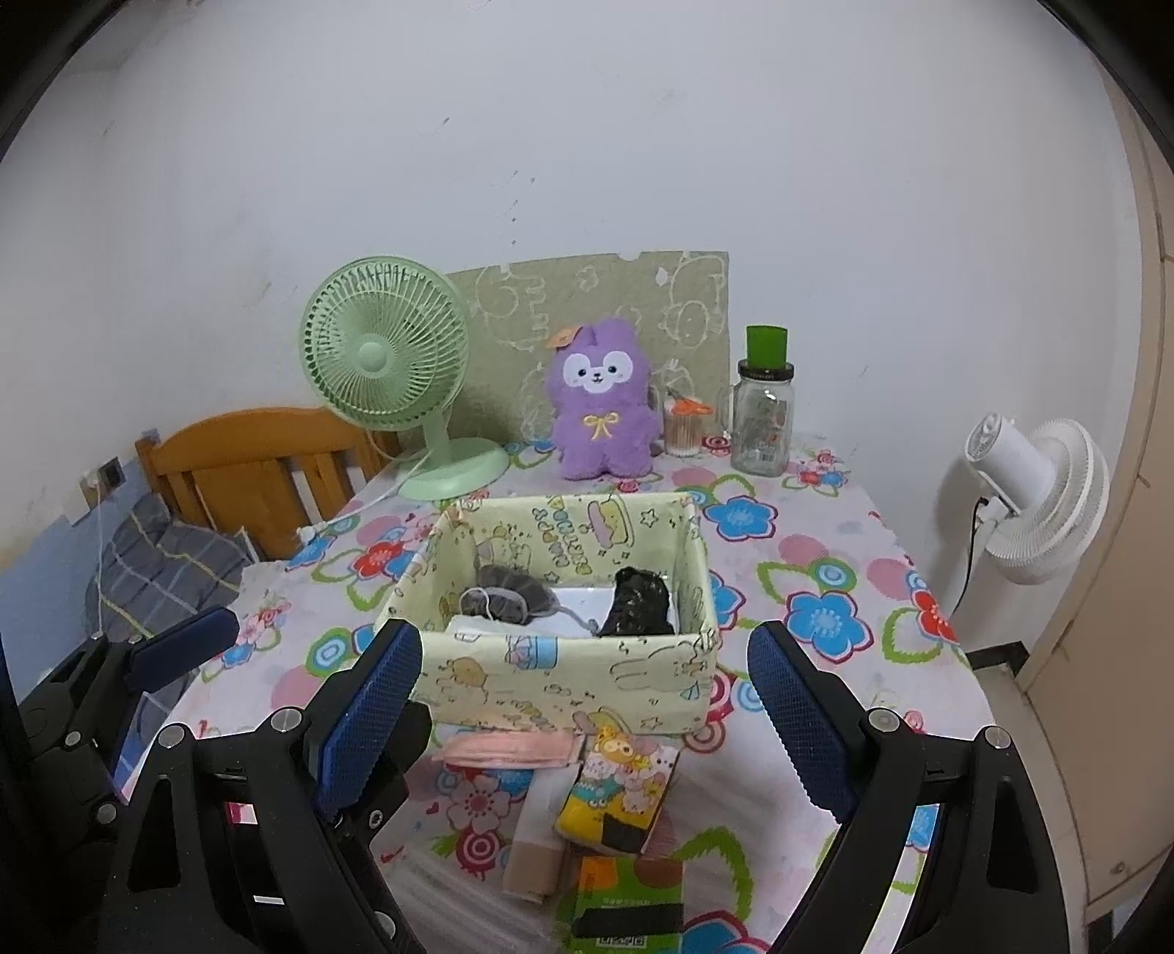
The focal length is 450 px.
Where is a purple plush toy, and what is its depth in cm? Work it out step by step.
Pixel: (602, 400)
Opposite edges: (553, 404), (647, 394)
Size in the image = √((647 - 553)² + (404 - 394)²) = 95 px
Physical size ≈ 12.3 cm
Distance = focal length × physical size / size in the image = 450 × 12.3 / 95 = 58.3 cm
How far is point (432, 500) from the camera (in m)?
0.58
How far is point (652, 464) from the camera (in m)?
0.60
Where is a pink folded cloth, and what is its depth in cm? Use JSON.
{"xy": [507, 748], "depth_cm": 24.2}
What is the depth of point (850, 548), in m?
0.40
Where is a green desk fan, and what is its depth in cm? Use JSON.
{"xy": [396, 366], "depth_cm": 45.0}
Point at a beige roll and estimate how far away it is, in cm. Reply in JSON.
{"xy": [535, 837], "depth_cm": 19.6}
